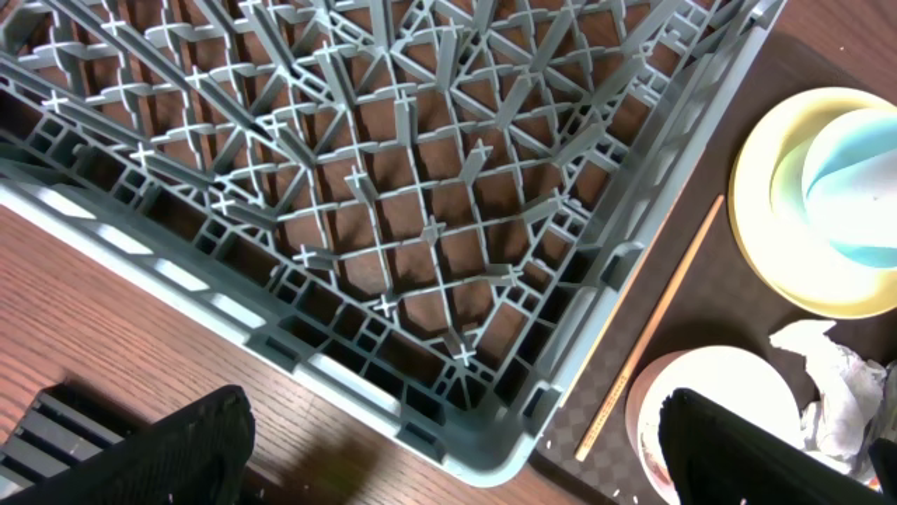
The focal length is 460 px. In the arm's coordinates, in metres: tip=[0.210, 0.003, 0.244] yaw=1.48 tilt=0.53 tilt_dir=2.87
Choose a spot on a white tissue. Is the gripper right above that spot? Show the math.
White tissue: at (848, 378)
Where the gripper would land: (415, 320)
Gap right in the picture ≈ 0.342 m
Gap up in the picture ≈ -0.045 m
Picture right, in the arm's axes = (cos(yaw), sin(yaw)) = (cos(1.48), sin(1.48)) = (0.091, 0.996)
Picture up, in the arm's axes = (-sin(yaw), cos(yaw)) = (-0.996, 0.091)
Move = gap right × picture right + gap up × picture up = 0.342 × (0.091, 0.996) + (-0.045) × (-0.996, 0.091) = (0.076, 0.337) m
New position = tip + move = (0.210, 0.003) + (0.076, 0.337) = (0.286, 0.340) m
Distance to move = √(0.076² + 0.337²) = 0.345 m
Lined up (within 0.02 m)? 0.345 ≥ 0.02, so no
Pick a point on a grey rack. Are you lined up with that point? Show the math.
Grey rack: at (206, 198)
Where the gripper would land: (415, 320)
Gap right in the picture ≈ -0.153 m
Gap up in the picture ≈ 0.088 m
Picture right, in the arm's axes = (cos(yaw), sin(yaw)) = (cos(1.48), sin(1.48)) = (0.091, 0.996)
Picture up, in the arm's axes = (-sin(yaw), cos(yaw)) = (-0.996, 0.091)
Move = gap right × picture right + gap up × picture up = -0.153 × (0.091, 0.996) + 0.088 × (-0.996, 0.091) = (-0.102, -0.144) m
New position = tip + move = (0.210, 0.003) + (-0.102, -0.144) = (0.108, -0.141) m
Distance to move = √((-0.102)² + (-0.144)²) = 0.176 m
Lined up (within 0.02 m)? 0.176 ≥ 0.02, so no
